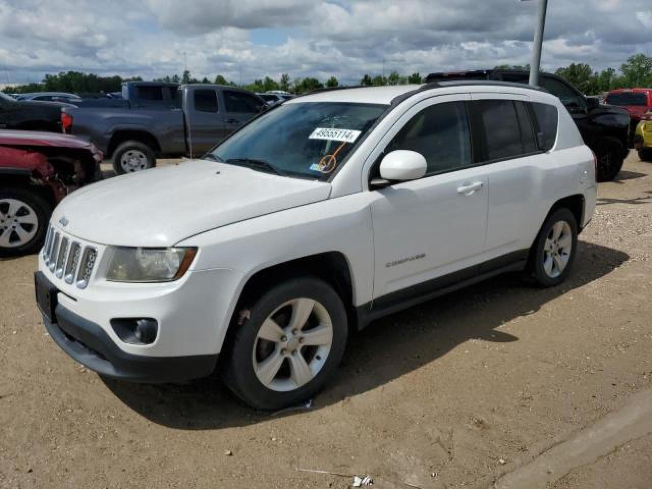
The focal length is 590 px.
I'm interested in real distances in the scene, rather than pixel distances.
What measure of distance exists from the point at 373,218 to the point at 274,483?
5.13 ft

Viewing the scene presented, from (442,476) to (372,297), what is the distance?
117cm

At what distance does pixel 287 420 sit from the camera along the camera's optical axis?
3.27m

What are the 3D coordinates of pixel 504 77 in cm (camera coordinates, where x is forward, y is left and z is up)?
(934, -282, 265)

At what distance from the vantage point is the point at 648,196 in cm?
1004

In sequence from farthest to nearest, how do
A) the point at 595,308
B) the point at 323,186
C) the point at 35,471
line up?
1. the point at 595,308
2. the point at 323,186
3. the point at 35,471

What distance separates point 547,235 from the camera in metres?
5.10

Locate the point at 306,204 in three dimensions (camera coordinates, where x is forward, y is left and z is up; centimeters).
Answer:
(331, 11, 23)

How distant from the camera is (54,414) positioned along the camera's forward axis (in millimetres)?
3287

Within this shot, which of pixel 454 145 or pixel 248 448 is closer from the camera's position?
pixel 248 448

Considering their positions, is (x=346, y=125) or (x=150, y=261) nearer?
(x=150, y=261)

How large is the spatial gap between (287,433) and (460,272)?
1.80 metres

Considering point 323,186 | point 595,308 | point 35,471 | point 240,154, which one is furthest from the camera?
point 595,308

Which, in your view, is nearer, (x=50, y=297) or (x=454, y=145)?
(x=50, y=297)

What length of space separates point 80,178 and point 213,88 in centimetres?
551

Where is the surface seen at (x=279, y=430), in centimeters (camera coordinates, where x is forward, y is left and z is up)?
(317, 25, -100)

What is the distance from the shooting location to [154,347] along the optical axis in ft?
9.30

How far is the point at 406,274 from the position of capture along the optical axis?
3.82m

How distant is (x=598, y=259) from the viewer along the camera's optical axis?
20.9 ft

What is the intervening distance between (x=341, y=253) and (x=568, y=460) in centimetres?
159

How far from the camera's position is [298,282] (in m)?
3.20

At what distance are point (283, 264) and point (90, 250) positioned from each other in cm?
100

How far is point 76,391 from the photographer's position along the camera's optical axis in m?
3.53
